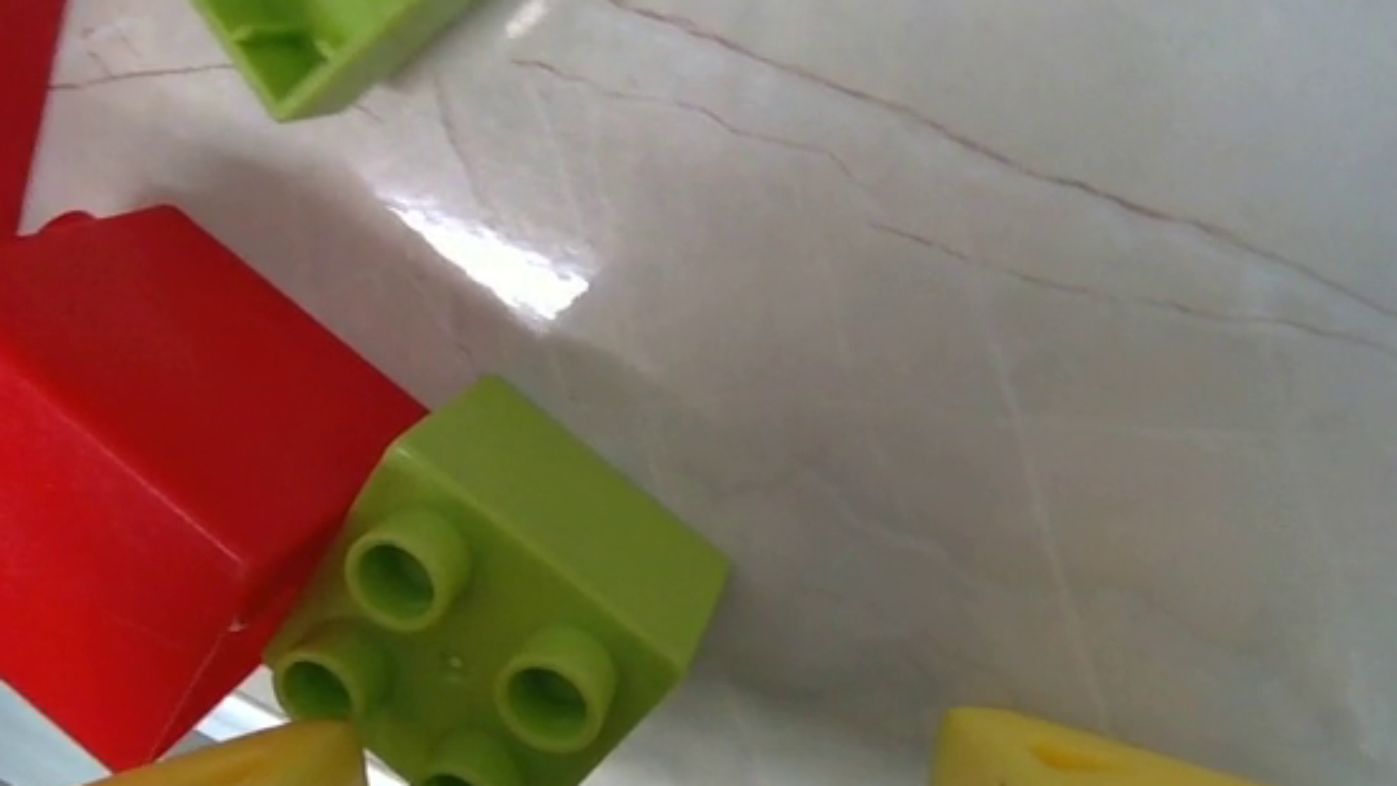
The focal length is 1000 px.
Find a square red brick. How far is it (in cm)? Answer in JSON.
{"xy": [82, 460], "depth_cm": 7.9}
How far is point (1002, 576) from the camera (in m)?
0.09
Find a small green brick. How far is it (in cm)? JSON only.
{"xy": [500, 599], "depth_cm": 8.5}
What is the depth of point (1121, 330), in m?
0.08
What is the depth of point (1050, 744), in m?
0.08
